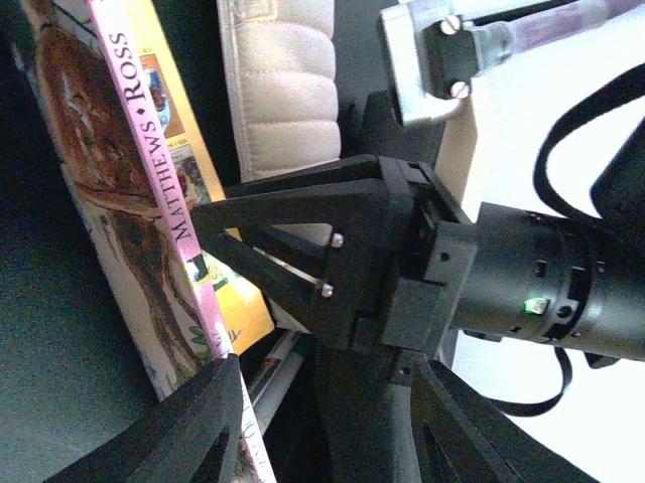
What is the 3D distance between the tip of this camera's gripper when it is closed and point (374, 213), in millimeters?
62

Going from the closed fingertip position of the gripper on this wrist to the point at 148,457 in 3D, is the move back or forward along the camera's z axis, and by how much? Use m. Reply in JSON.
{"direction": "back", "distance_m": 0.043}

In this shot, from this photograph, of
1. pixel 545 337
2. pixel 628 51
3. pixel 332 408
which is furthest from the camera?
pixel 628 51

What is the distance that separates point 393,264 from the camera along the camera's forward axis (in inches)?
5.43

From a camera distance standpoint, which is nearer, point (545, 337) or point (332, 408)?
point (545, 337)

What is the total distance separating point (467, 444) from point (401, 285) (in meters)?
0.07

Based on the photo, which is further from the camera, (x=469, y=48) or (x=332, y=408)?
(x=332, y=408)

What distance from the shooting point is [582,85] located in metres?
0.68

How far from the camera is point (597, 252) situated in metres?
0.15

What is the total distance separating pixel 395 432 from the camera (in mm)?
184

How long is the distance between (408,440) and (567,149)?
688 millimetres

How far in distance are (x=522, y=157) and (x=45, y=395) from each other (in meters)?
0.78

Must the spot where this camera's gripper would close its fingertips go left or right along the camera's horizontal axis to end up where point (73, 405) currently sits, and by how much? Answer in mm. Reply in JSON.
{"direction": "left", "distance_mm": 83}

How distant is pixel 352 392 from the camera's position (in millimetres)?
187

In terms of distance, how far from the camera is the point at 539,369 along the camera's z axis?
2.389 feet

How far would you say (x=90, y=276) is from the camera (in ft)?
0.45

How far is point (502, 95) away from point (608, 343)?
27.15 inches

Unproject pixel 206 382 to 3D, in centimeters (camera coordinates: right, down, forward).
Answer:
(-2.3, 2.7, 7.6)

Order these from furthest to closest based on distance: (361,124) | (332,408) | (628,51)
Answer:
(628,51) → (361,124) → (332,408)

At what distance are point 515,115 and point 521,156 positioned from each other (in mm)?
77

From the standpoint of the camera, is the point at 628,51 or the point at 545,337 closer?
the point at 545,337

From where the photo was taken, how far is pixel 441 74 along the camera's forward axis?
0.436 feet

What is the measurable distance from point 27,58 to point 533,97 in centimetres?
78.2

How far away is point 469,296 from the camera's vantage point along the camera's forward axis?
157 mm

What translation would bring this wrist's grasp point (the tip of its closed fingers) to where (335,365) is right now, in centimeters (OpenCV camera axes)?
(0.5, 2.5, 9.5)

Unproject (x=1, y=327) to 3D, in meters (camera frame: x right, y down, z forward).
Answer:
(-0.091, 0.023, 0.110)

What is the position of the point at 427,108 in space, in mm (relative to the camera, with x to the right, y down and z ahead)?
(37, -49, 141)
